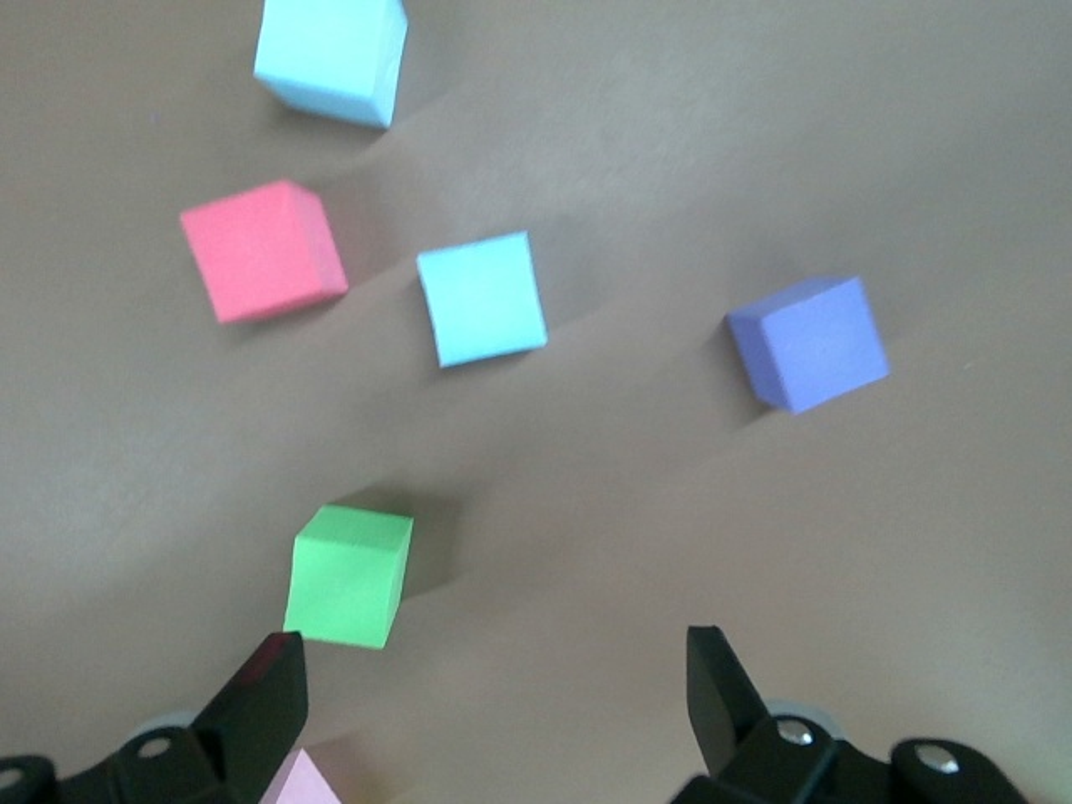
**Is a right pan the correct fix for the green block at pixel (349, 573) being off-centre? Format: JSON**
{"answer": "no"}

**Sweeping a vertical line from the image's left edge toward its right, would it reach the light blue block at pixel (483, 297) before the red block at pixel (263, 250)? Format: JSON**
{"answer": "no"}

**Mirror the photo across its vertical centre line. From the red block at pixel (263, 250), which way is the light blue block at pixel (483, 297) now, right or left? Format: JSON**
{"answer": "left"}

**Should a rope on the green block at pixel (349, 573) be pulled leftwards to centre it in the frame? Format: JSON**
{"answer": "no"}

